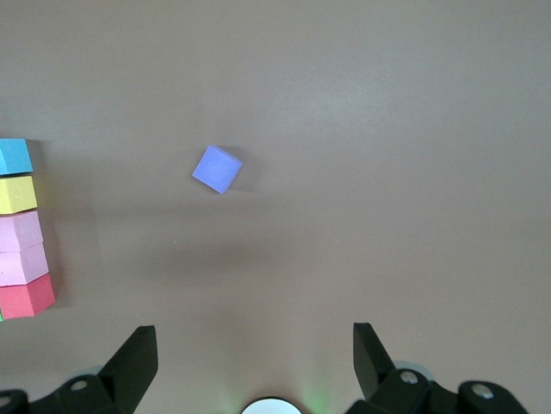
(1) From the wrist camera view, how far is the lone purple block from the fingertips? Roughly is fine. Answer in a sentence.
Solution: The fingertips are 17in from the lone purple block.
